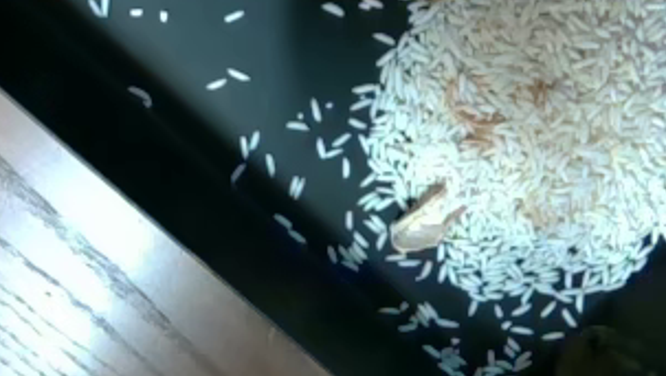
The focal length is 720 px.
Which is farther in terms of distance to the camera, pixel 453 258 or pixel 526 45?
pixel 453 258

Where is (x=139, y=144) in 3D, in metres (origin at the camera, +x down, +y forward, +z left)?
(-0.013, 0.204, 0.057)

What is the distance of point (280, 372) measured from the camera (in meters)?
0.243

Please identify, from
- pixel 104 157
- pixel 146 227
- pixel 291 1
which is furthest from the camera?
pixel 146 227

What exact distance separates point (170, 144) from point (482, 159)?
0.307ft

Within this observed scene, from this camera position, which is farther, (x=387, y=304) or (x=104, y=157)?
(x=387, y=304)

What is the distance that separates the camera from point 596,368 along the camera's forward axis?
8.4 cm

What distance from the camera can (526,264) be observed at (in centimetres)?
23.1

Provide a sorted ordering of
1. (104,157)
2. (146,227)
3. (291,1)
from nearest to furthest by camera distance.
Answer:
(104,157), (291,1), (146,227)

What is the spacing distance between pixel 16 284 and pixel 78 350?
0.030 metres

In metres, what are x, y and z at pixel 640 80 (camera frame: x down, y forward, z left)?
(-0.032, 0.214, -0.089)

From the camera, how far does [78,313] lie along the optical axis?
0.234 m

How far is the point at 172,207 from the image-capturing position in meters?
0.190

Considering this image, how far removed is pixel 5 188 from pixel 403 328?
0.441 feet

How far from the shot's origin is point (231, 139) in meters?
0.215

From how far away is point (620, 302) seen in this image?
23.6 cm

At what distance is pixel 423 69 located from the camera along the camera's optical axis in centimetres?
21.0

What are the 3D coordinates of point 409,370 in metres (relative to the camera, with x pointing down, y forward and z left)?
(0.056, 0.230, -0.023)

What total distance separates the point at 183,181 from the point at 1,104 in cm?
6.3

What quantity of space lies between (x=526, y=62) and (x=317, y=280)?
0.090 m

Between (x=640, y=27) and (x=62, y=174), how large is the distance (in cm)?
17.9

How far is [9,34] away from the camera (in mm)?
192
